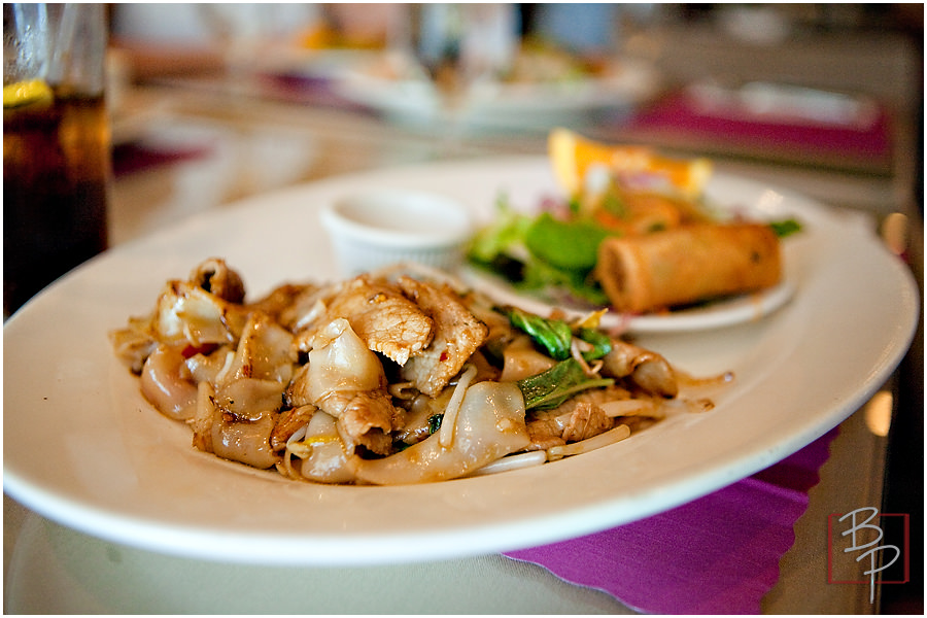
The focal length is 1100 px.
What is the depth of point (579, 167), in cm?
58.1
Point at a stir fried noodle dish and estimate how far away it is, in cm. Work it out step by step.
Position in the image: (388, 377)
Opposite edges: (115, 351), (708, 403)
Span in the image = sqrt((708 - 115)^2 + (403 - 351)^2) = 595 px
Real span: about 18.6 cm
Depth = focal length * real span / span in the image = 1100 * 18.6 / 595 = 34.4 cm
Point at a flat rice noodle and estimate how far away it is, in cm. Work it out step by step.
Position in the image: (470, 442)
Opposite edges: (361, 481), (523, 407)
Span in the image = sqrt((523 - 361)^2 + (481 - 407)^2) = 178 px
Real span: about 5.3 cm
Depth = focal length * real span / span in the image = 1100 * 5.3 / 178 = 32.8 cm
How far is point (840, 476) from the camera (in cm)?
35.1
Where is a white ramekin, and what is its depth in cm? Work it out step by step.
Position in the image: (397, 230)
Opposite edges: (327, 230), (473, 229)
Span in the image = sqrt((473 - 327)^2 + (230 - 229)^2) = 146 px
Real span: about 6.4 cm
Depth = focal length * real span / span in the image = 1100 * 6.4 / 146 = 48.2 cm
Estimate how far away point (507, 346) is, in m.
0.36
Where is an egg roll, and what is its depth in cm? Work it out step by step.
Position in the image: (688, 265)
Opposite edges: (595, 277), (781, 252)
Span in the image = sqrt((781 - 595)^2 + (277 - 252)^2) = 188 px
Real span: about 7.8 cm
Depth = focal length * real span / span in the image = 1100 * 7.8 / 188 = 45.6 cm
